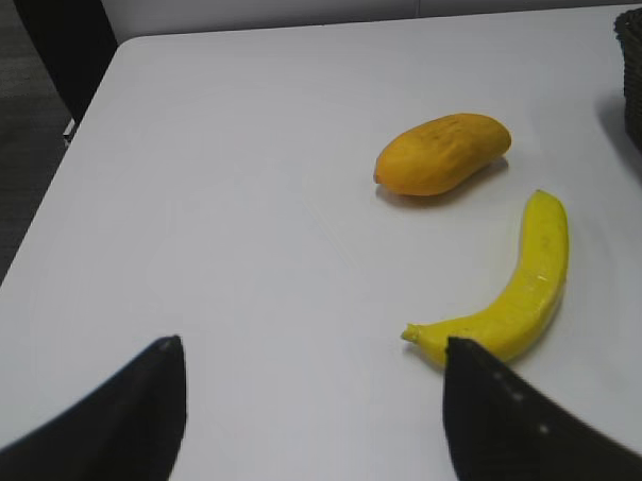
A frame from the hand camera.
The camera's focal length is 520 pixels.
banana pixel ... [520, 289]
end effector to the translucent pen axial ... no translucent pen in this image
